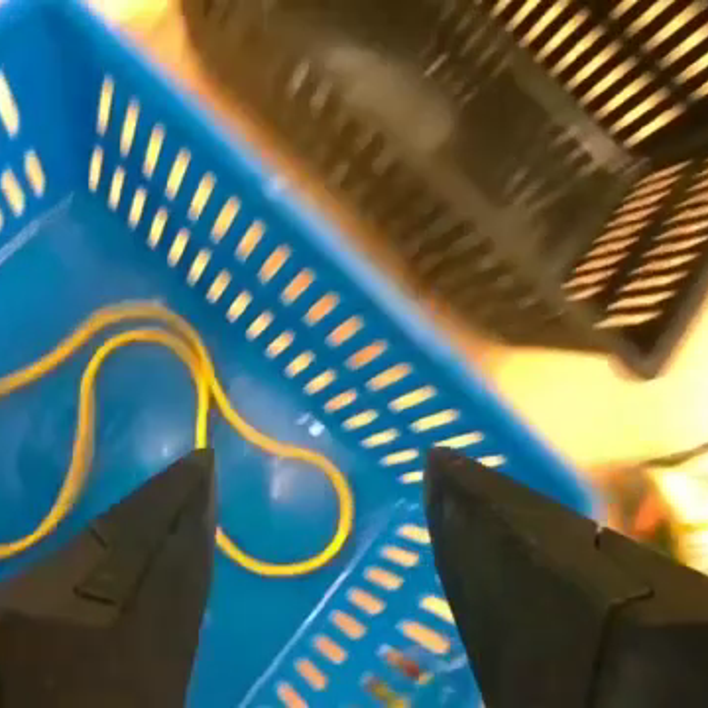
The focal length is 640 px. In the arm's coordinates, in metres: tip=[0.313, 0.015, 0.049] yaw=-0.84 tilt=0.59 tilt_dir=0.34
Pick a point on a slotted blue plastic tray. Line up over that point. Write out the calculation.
Slotted blue plastic tray: pixel (28, 193)
Spot straight below the gripper: (253, 475)
Gap right in the image ~ -0.058 m
Gap up in the image ~ 0.067 m
Image right, in the arm's axes = (cos(yaw), sin(yaw)) = (cos(-0.84), sin(-0.84)) = (0.667, -0.745)
Image up, in the arm's axes = (-sin(yaw), cos(yaw)) = (0.745, 0.667)
Move = gap right * image right + gap up * image up = -0.058 * (0.667, -0.745) + 0.067 * (0.745, 0.667) = (0.011, 0.088) m
Goal = tip + move = (0.313, 0.015) + (0.011, 0.088) = (0.324, 0.103) m
Length of the move = sqrt(0.011**2 + 0.088**2) = 0.089 m
Already lined up (within 0.02 m)? 0.089 >= 0.02, so no
